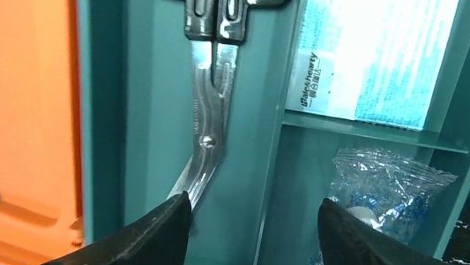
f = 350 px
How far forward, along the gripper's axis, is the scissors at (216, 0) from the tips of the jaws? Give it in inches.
2.1 in

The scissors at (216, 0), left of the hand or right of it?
Left

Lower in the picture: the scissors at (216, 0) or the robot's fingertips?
The robot's fingertips

